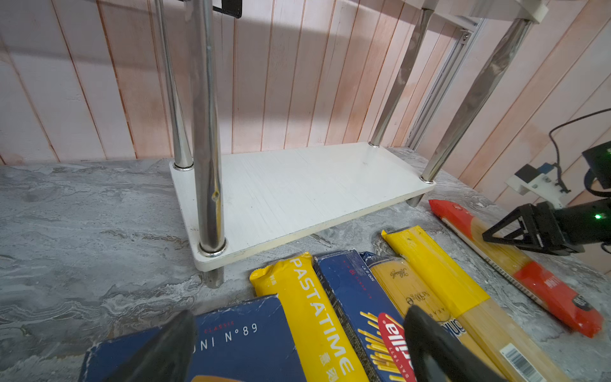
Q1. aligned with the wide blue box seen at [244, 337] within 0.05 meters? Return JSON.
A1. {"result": false}

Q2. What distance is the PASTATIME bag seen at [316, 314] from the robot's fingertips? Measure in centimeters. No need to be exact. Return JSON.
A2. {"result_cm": 16}

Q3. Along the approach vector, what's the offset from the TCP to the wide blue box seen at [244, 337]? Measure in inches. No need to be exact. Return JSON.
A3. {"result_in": 2}

